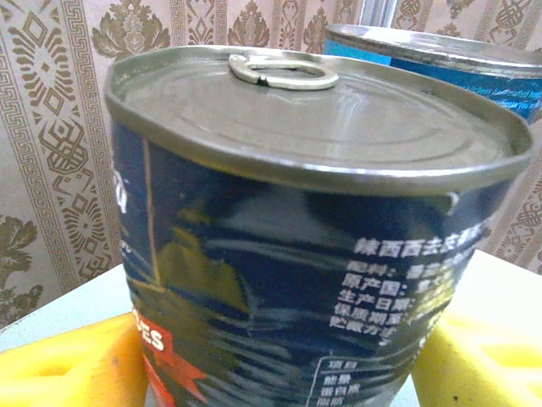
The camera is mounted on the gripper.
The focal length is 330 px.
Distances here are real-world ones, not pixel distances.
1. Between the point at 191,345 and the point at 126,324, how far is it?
3.4 centimetres
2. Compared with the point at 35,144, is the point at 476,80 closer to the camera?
Yes
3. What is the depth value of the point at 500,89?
9.7 centimetres
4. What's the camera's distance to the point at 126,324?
8.2 centimetres
